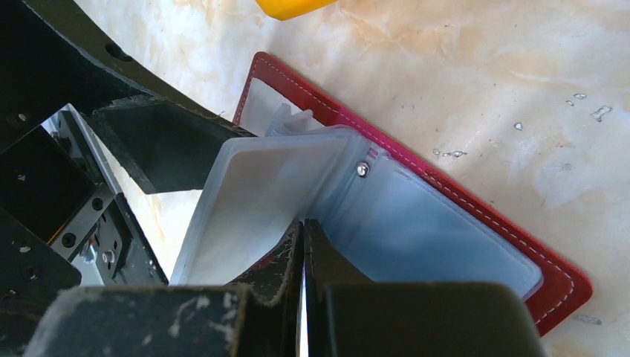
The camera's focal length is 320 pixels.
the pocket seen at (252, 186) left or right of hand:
left
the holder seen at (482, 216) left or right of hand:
right
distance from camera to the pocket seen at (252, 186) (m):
0.114
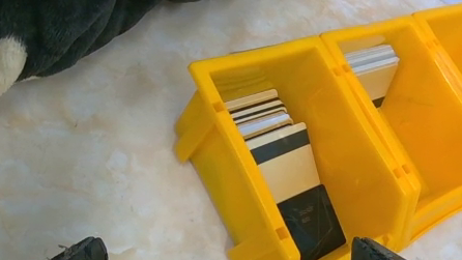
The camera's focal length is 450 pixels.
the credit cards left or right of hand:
right
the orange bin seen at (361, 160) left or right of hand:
right
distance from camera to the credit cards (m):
0.355
